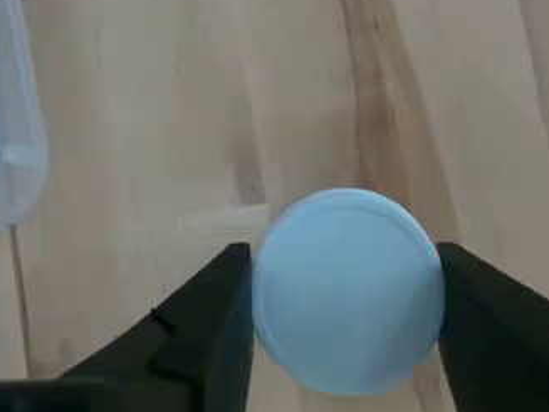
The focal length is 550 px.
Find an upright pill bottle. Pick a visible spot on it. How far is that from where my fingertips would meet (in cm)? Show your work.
Where the fingertips would meet: pixel (355, 275), depth ≈ 10.9 cm
Upright pill bottle: pixel (346, 290), depth ≈ 9.6 cm
Ahead = object depth - fingertip depth = 9.6 - 10.9 = -1.3 cm
Right of the fingertips ≈ -0.3 cm
Down from the fingertips ≈ 0.0 cm
Total distance = √(ahead² + right² + down²) = √((-1.3)² + (-0.3)² + 0.0²) = 1.3 cm
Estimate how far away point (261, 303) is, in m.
0.10
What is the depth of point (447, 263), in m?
0.10
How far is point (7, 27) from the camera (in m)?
0.19
